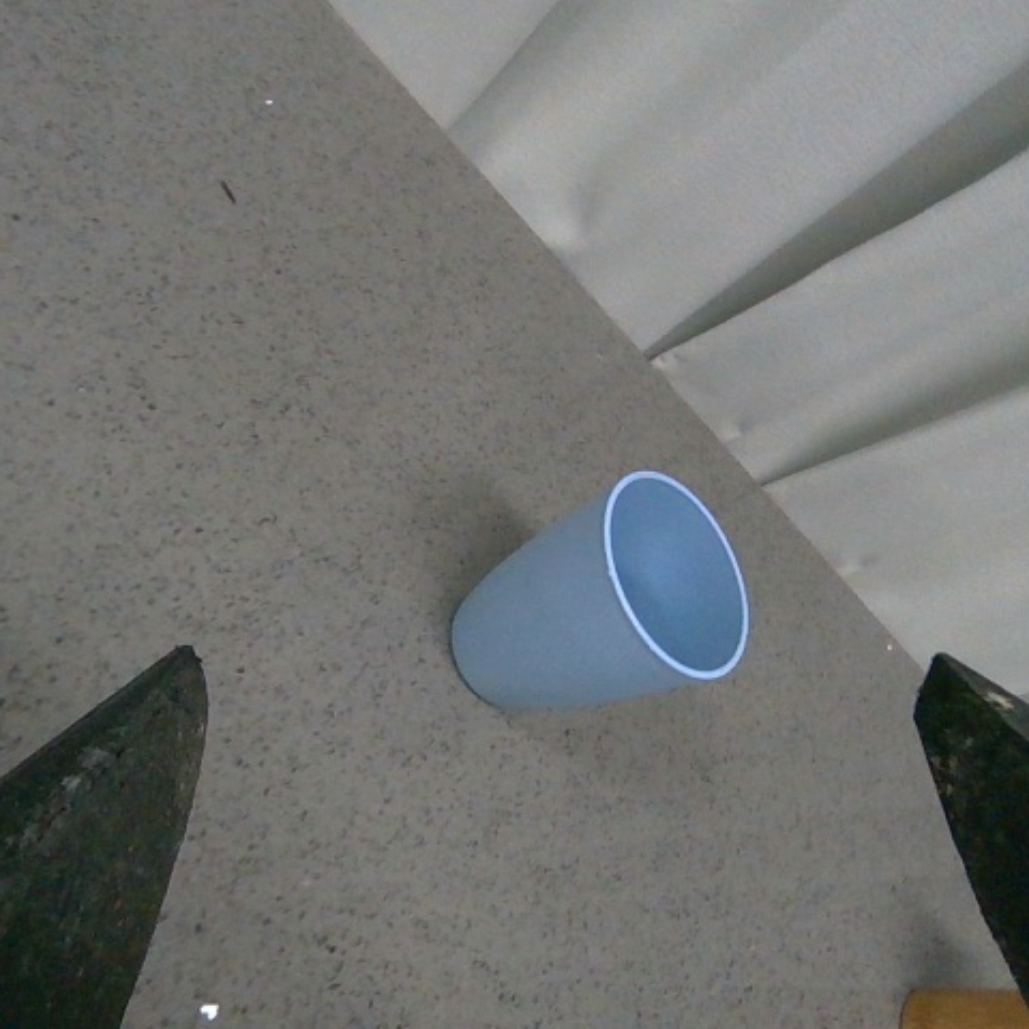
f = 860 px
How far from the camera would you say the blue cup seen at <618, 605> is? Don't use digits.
Two hundred eighty-three millimetres

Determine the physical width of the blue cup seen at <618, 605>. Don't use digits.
Sixty-nine millimetres

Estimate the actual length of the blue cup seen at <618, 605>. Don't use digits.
One hundred sixteen millimetres

